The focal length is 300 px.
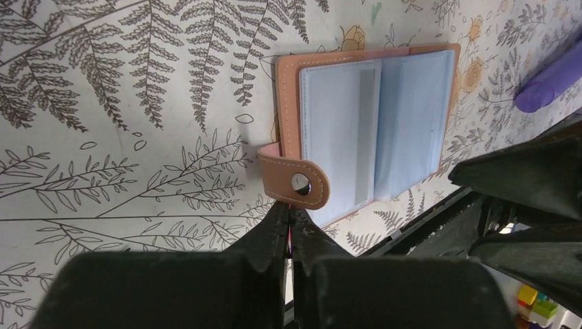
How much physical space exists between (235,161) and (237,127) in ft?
0.054

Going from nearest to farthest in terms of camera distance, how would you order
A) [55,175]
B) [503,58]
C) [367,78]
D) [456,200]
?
1. [55,175]
2. [367,78]
3. [503,58]
4. [456,200]

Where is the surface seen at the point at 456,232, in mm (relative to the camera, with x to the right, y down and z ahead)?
(188, 78, 333)

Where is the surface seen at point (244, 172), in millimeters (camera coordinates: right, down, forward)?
(-23, 4, 147)

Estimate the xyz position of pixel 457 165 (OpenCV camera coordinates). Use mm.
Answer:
(91, 1, 162)

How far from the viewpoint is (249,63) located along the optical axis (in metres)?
0.132

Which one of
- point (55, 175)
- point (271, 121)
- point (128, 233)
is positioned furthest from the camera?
point (271, 121)

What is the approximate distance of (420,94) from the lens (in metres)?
0.195

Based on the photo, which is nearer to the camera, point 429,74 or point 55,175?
point 55,175

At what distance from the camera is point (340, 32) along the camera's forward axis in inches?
6.18

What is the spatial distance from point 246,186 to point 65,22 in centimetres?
9.3

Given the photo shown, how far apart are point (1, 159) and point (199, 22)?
0.263 ft

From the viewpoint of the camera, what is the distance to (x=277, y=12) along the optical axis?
0.437 feet

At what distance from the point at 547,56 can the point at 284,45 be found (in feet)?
1.239

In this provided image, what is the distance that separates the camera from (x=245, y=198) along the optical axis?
0.497ft

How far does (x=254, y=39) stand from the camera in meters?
0.130

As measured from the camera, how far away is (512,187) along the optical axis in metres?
0.158

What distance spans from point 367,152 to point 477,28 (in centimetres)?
15.3

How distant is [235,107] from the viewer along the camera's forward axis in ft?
0.441

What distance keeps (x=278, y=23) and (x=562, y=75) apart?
13.93 inches

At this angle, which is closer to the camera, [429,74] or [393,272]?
[393,272]

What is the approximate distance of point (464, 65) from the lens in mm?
241
